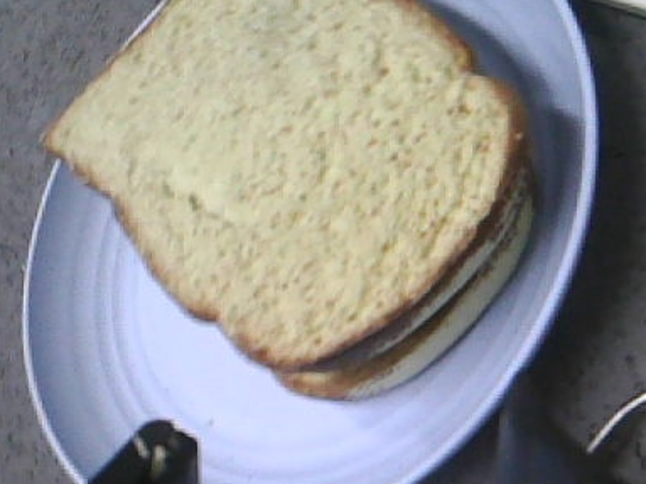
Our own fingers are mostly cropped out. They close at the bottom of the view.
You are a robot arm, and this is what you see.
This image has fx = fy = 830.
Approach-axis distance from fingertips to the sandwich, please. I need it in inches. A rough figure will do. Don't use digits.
five inches
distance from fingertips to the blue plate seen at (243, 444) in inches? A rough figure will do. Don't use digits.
six inches
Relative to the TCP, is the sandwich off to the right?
no
